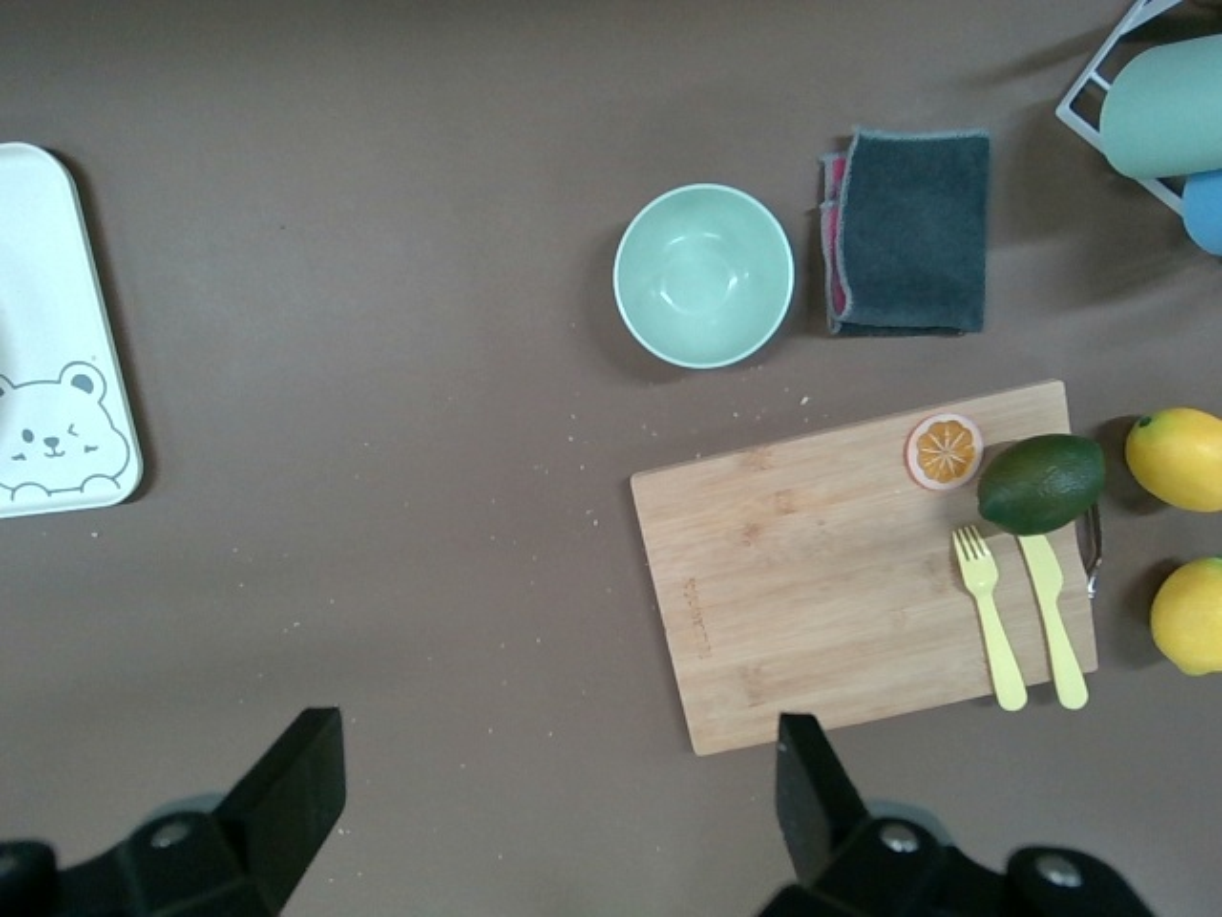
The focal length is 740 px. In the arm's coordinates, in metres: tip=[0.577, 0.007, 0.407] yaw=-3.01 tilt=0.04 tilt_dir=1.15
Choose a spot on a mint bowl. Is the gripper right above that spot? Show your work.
Mint bowl: at (701, 258)
Where the gripper would land: (609, 458)
Gap right in the image ≈ 0.068 m
Gap up in the image ≈ 0.145 m
Image right, in the arm's axes = (cos(yaw), sin(yaw)) = (cos(-3.01), sin(-3.01)) = (-0.991, -0.131)
Image up, in the arm's axes = (-sin(yaw), cos(yaw)) = (0.131, -0.991)
Move = gap right · image right + gap up · image up = 0.068 · (-0.991, -0.131) + 0.145 · (0.131, -0.991) = (-0.048, -0.153) m
Goal = tip + move = (0.577, 0.007) + (-0.048, -0.153) = (0.529, -0.146) m
Length of the move = √((-0.048)² + (-0.153)²) = 0.160 m
Lined up (within 0.02 m)? 0.160 ≥ 0.02, so no
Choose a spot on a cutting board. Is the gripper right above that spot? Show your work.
Cutting board: at (812, 597)
Where the gripper would land: (609, 458)
Gap right in the image ≈ 0.155 m
Gap up in the image ≈ -0.108 m
Image right, in the arm's axes = (cos(yaw), sin(yaw)) = (cos(-3.01), sin(-3.01)) = (-0.991, -0.131)
Image up, in the arm's axes = (-sin(yaw), cos(yaw)) = (0.131, -0.991)
Move = gap right · image right + gap up · image up = 0.155 · (-0.991, -0.131) + (-0.108) · (0.131, -0.991) = (-0.168, 0.087) m
Goal = tip + move = (0.577, 0.007) + (-0.168, 0.087) = (0.409, 0.094) m
Length of the move = √((-0.168)² + 0.087²) = 0.189 m
Lined up (within 0.02 m)? 0.189 ≥ 0.02, so no
